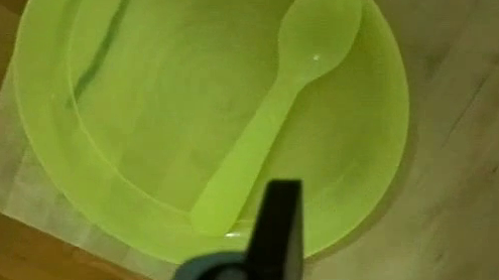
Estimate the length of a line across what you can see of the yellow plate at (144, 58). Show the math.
Actual size ≈ 18.2 cm
Opposite edges: (16, 93), (403, 69)
Size in the image = √((403 - 16)² + (93 - 69)²) = 388 px
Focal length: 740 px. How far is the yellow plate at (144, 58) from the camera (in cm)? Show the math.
Depth = focal length · actual size / size in the image = 740 · 18.2 / 388 = 34.7 cm
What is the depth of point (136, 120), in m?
0.375
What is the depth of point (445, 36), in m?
0.350
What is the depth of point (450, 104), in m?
0.364
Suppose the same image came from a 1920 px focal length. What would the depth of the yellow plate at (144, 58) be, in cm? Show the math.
Depth = focal length · actual size / size in the image = 1920 · 18.2 / 388 = 90.1 cm
